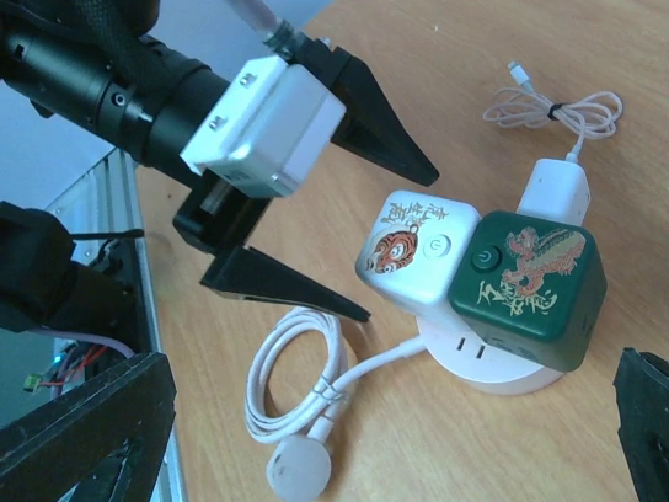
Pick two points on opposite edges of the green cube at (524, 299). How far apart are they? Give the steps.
True span ≈ 6.4 cm
Endpoints: (507, 349), (552, 222)
Span in the image = √((552 - 507)² + (349 - 222)²) = 135 px
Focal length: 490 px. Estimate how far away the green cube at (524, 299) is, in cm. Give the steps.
Distance from the camera = focal length × true span / span in the image = 490 × 6.4 / 135 = 23.2 cm
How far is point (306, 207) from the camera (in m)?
0.445
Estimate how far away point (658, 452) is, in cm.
8.1
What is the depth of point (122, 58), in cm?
19.6
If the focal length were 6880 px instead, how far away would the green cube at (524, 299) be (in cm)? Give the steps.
Distance from the camera = focal length × true span / span in the image = 6880 × 6.4 / 135 = 326.2 cm
